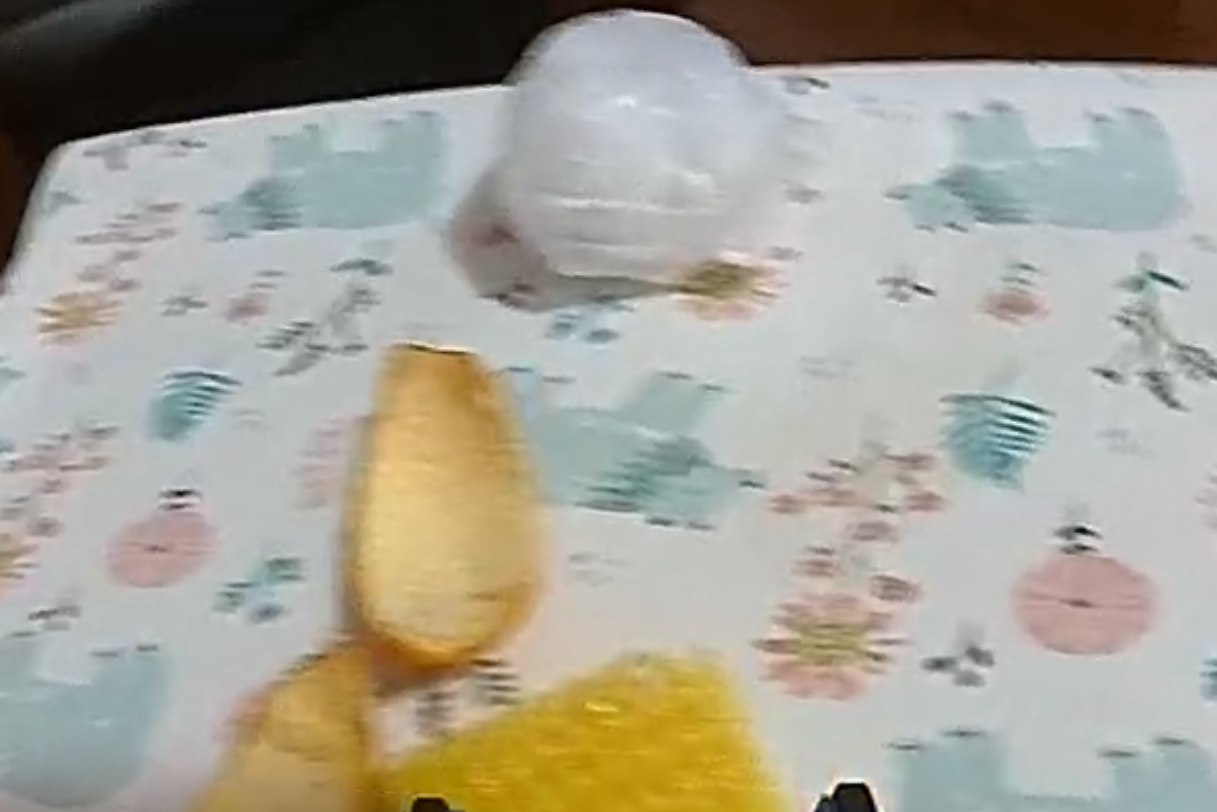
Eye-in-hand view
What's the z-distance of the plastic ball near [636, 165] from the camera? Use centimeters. 24.1 centimeters.
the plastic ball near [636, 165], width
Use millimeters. 56 millimeters.
